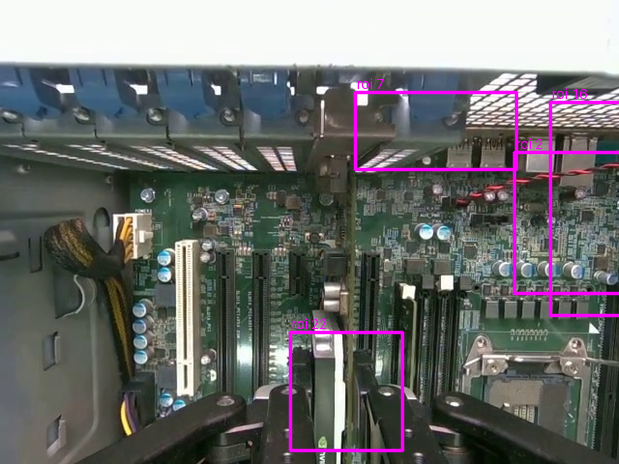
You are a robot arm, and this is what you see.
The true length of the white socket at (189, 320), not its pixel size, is 3.4 inches.
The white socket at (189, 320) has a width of 0.5 inches.
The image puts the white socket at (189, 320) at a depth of 8.3 inches.
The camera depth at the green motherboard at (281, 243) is 8.6 inches.
